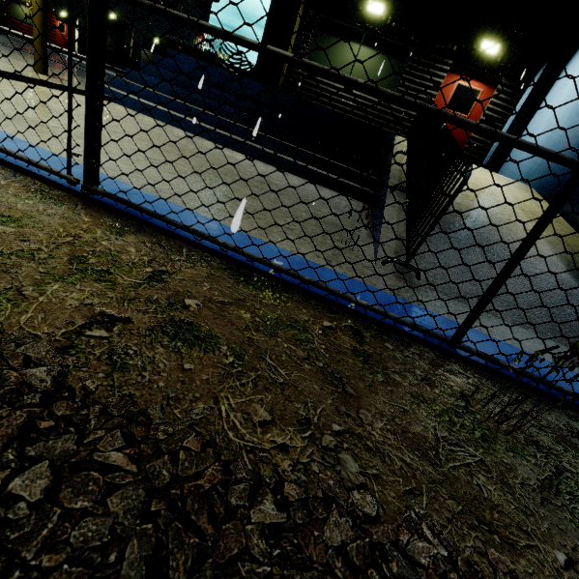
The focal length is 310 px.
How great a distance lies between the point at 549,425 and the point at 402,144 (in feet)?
23.3

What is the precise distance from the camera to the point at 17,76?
4870mm

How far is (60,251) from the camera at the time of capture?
1420 millimetres

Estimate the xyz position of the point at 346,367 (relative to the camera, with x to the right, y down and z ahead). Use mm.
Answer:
(258, 358, 1403)

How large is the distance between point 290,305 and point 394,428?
80 cm

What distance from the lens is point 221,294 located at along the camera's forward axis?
1.58 m

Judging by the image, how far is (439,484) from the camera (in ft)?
3.35

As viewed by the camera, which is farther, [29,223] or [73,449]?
[29,223]

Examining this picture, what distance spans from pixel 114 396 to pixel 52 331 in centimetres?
35

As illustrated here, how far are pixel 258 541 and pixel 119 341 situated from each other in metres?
0.77

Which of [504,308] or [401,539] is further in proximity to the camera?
[504,308]

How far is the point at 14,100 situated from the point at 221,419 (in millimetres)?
4834

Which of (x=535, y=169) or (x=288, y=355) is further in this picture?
(x=535, y=169)

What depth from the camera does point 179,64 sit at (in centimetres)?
797

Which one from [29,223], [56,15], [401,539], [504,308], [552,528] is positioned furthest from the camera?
[56,15]

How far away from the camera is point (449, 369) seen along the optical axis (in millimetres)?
1713

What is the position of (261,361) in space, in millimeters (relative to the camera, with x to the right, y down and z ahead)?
(-114, 294, 1241)

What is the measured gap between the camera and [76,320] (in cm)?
109

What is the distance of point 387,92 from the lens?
143 cm

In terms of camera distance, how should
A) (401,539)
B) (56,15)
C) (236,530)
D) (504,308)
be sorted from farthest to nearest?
(56,15), (504,308), (401,539), (236,530)

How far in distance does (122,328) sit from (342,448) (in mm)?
892

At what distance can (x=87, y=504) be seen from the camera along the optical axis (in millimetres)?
611

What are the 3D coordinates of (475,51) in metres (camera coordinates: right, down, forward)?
(5.32, -6.81, 9.11)
